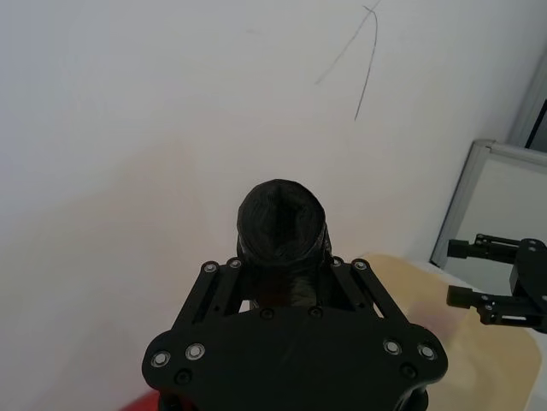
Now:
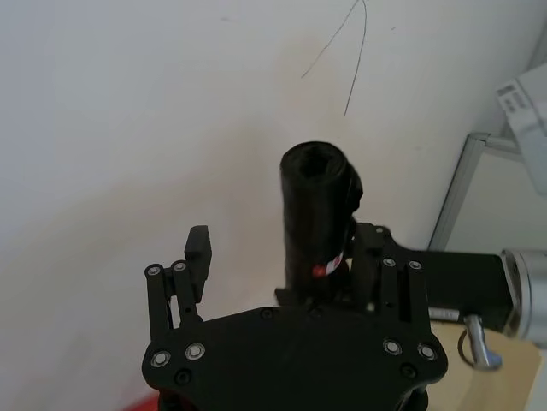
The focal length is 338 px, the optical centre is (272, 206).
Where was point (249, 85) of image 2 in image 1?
[268, 89]
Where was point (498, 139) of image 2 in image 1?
[503, 145]
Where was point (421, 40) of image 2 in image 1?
[429, 49]
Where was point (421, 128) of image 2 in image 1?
[428, 132]
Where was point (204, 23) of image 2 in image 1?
[231, 33]
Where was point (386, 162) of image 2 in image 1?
[394, 165]
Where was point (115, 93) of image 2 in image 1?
[151, 96]
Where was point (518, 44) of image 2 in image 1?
[523, 52]
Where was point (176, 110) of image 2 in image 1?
[203, 111]
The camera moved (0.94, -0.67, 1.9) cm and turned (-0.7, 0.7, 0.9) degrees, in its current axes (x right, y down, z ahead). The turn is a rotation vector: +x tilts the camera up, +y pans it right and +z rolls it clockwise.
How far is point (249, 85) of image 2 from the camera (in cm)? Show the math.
Same point in image 1: (268, 89)
Lens distortion: small
With the camera's turn undone = (268, 89) rotated by (0.7, -0.7, -0.9) degrees = (262, 84)
Shift in x = 262 - 249 = 13 px
Pixels from centre = 262 - 272 = -10 px
Depth = (focal length · move right - pixels from centre · move ahead) / shift = (338 · 0.94 - (-10) · 1.9) / 13 = (317.72 - (-19)) / 13 = 336.72 / 13 = 25.9 cm
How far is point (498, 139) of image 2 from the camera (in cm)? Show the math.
Same point in image 1: (503, 145)
Lens distortion: small
With the camera's turn undone = (503, 145) rotated by (0.7, -0.7, -0.9) degrees = (497, 138)
Shift in x = 497 - 498 = -1 px, too small to triangulate
Estimated depth ≈ 64.1 cm
